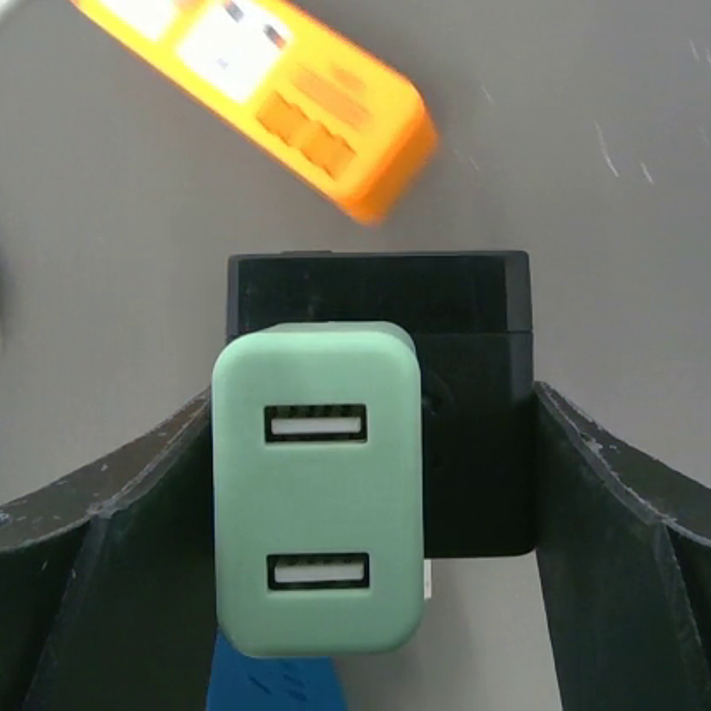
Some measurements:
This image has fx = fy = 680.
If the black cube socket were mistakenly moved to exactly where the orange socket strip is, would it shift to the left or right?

Left.

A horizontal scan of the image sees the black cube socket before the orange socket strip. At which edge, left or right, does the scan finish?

Left.

